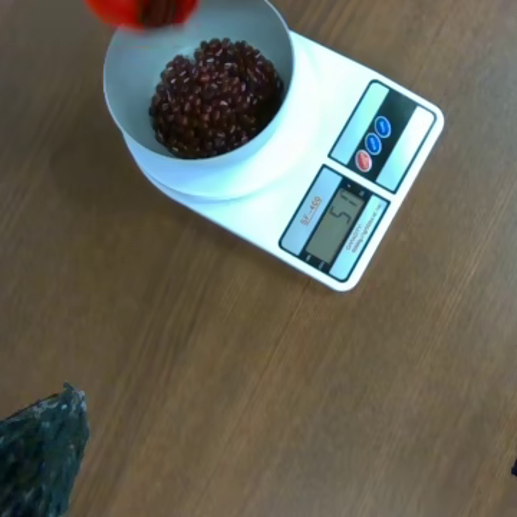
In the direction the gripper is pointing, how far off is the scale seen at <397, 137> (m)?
0.273 m
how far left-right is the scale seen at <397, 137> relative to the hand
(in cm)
right: 6.3 cm
